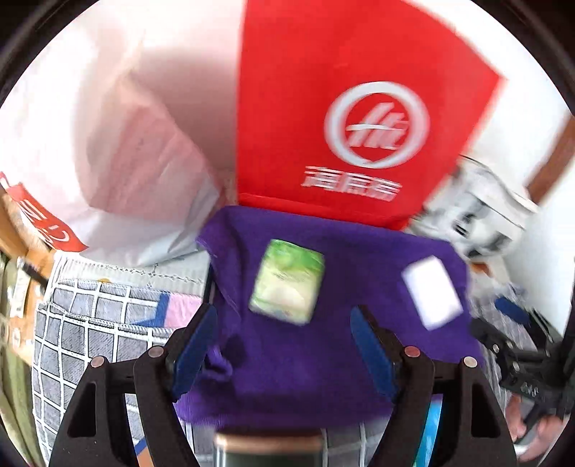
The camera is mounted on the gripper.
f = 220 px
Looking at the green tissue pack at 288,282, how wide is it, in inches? 2.4 in.
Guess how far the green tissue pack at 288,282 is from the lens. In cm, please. 20.6 cm.
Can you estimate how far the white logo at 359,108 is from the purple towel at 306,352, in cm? 21.8 cm.
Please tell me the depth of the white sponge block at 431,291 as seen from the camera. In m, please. 0.222 m.
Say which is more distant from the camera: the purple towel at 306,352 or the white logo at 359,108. The purple towel.
